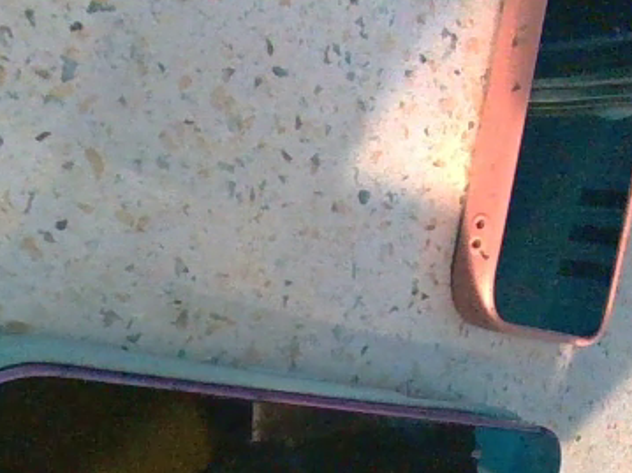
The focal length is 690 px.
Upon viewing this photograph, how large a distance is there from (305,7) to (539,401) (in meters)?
0.14

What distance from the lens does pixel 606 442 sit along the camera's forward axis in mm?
245

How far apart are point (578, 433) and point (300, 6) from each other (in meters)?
0.17

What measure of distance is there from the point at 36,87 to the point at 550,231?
0.427 ft

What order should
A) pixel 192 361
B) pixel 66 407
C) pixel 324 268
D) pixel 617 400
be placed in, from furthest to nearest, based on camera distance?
pixel 617 400 → pixel 324 268 → pixel 192 361 → pixel 66 407

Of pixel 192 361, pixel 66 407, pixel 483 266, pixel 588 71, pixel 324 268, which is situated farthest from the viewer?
pixel 588 71

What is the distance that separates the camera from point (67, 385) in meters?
0.08

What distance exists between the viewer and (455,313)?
0.17m

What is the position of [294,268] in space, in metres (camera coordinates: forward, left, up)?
(0.127, 0.004, -0.006)

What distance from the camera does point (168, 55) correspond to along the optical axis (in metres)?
0.10

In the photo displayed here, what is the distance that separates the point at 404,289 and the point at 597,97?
0.08 metres

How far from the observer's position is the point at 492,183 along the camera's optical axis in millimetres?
161

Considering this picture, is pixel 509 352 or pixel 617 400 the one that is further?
pixel 617 400

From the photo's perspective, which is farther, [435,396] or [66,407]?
[435,396]

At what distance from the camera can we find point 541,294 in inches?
6.94

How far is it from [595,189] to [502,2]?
0.06 metres

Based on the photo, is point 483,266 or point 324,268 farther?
point 483,266

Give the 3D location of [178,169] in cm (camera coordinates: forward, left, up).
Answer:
(10.7, 2.2, 1.0)

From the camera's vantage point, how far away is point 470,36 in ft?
0.53

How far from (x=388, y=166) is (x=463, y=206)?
0.099ft

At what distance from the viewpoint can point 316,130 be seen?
0.422ft

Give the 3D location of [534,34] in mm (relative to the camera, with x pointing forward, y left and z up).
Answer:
(163, -49, 45)

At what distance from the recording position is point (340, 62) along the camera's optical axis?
0.433 feet
